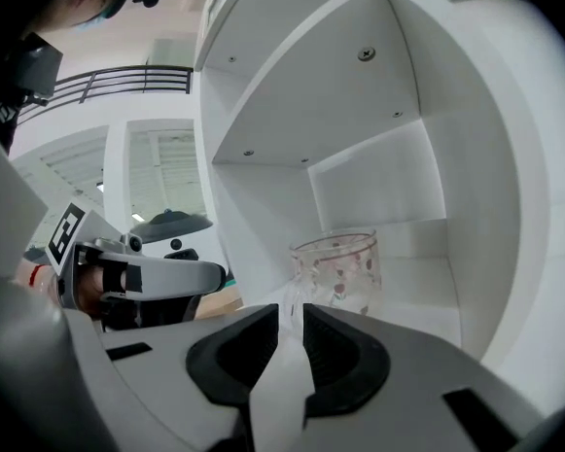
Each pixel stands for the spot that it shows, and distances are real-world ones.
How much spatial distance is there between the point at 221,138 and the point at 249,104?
0.065m

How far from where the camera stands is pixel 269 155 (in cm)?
23.5

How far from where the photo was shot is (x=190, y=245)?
667mm

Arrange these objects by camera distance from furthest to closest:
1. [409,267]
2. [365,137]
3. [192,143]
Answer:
[192,143] → [365,137] → [409,267]

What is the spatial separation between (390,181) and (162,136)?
266.3 centimetres

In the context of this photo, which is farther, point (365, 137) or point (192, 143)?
point (192, 143)

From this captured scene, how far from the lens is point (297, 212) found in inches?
12.14

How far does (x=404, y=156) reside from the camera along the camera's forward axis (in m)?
0.205

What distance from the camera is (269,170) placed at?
0.275m

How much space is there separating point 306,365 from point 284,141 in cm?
27.0

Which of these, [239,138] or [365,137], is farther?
[365,137]

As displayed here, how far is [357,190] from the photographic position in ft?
0.950

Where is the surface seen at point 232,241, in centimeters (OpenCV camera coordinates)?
(-7.5, 2.3, 21.7)

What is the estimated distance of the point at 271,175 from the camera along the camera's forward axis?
10.91 inches

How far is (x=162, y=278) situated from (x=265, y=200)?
0.667 feet

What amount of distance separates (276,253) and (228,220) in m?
0.105

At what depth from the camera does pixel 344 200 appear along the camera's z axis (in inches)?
12.51

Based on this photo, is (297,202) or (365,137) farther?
(297,202)

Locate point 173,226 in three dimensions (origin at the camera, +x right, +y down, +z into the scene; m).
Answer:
(-0.534, -0.005, 0.632)

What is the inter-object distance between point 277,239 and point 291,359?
19.0 centimetres

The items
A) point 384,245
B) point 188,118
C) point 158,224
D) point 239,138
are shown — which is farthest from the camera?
point 188,118

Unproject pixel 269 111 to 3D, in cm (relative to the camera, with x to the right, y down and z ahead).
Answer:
(-1.4, -11.9, 13.1)

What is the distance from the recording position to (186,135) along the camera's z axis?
181.8 cm
